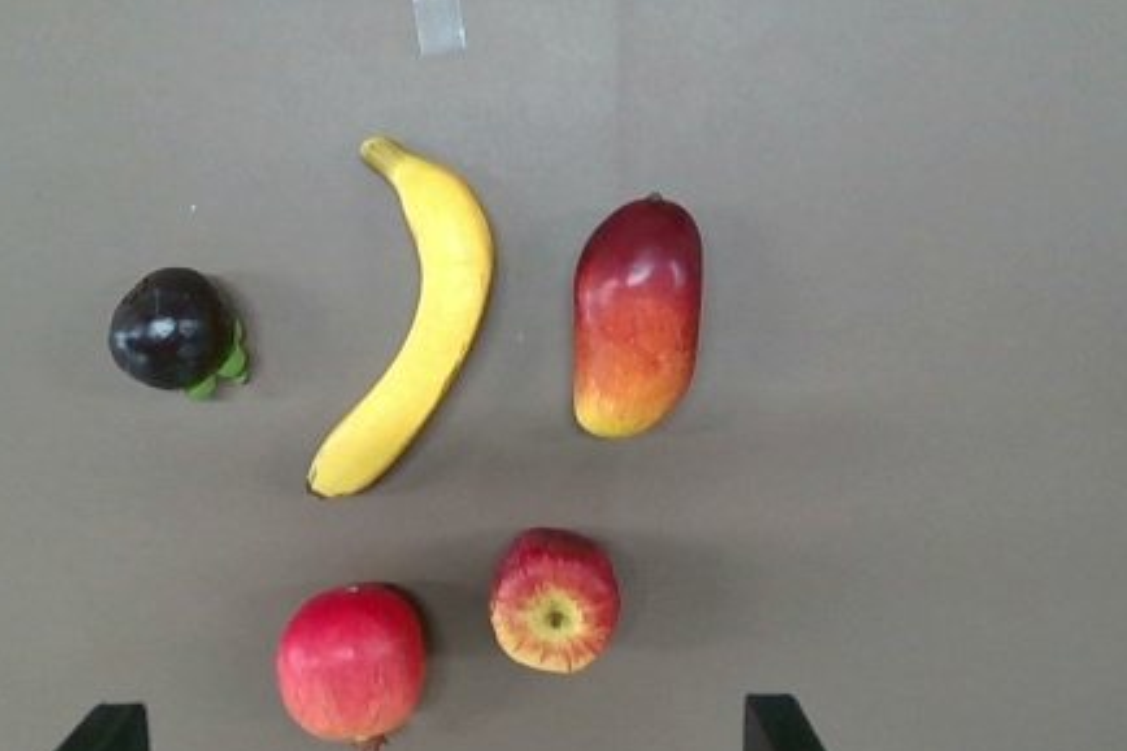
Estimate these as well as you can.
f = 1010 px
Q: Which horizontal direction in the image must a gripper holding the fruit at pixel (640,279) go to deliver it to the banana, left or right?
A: Left.
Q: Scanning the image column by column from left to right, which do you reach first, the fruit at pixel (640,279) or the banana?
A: The banana.
